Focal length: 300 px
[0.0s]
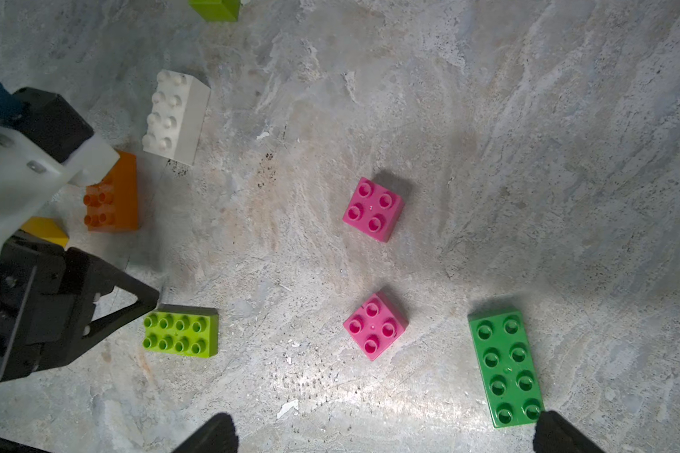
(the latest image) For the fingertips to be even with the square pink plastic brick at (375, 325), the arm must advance 0.100 m.
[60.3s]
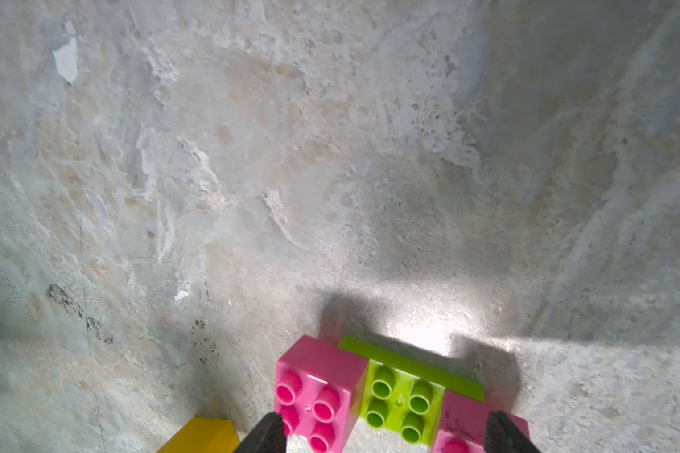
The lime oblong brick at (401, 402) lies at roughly 0.126 m from the camera.
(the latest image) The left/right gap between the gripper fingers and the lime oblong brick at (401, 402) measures 0.008 m right.
